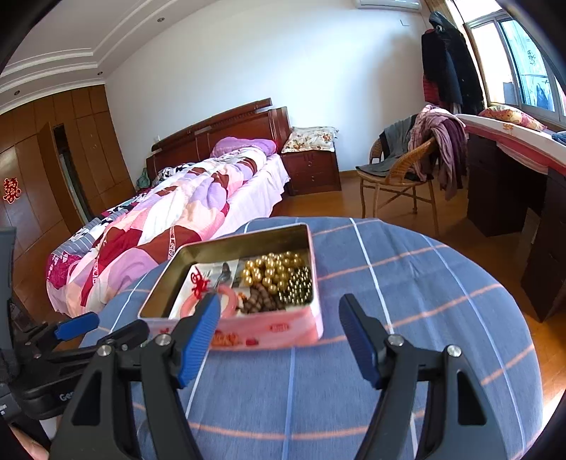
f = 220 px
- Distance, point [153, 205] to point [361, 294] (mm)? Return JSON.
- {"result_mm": 941}
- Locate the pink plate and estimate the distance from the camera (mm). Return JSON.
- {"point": null, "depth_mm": null}
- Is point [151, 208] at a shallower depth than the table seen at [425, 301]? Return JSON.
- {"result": false}
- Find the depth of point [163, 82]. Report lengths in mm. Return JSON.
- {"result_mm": 2027}
